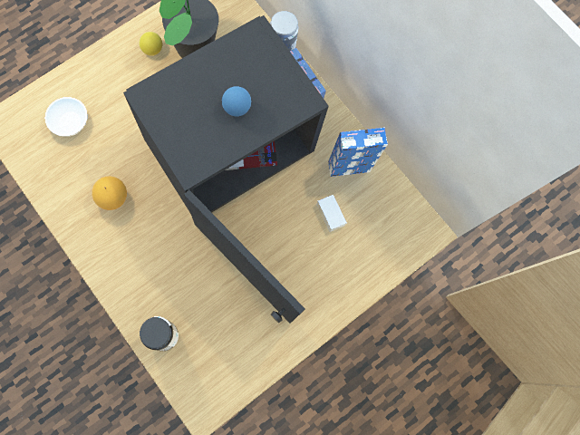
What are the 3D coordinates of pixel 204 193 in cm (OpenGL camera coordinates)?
(-19.9, 5.6, -134.7)

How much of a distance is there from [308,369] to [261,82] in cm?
104.9

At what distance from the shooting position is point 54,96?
1.395 m

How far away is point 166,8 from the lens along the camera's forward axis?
1.248m

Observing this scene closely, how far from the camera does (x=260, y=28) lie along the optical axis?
119.7 centimetres

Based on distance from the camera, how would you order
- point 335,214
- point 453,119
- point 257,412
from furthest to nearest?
1. point 257,412
2. point 335,214
3. point 453,119

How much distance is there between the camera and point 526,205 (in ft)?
6.810

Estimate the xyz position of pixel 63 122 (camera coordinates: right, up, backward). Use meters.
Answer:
(-0.542, 0.227, -1.376)

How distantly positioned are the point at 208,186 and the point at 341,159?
0.312 m

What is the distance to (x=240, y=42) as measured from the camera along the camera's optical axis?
1.186m

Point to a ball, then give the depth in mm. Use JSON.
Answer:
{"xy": [150, 43], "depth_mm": 1390}

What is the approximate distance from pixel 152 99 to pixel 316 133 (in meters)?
0.363

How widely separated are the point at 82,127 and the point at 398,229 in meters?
0.776

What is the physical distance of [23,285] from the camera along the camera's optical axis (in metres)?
1.879

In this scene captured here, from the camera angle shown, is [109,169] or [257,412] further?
[257,412]

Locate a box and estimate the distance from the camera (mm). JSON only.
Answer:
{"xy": [357, 151], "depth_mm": 1248}

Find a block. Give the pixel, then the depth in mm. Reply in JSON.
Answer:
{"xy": [331, 213], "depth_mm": 1343}

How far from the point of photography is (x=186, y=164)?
1114mm

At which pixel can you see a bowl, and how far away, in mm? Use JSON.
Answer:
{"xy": [66, 117], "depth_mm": 1380}

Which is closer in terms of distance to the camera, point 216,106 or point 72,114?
point 216,106

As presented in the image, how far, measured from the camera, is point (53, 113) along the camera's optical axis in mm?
1367
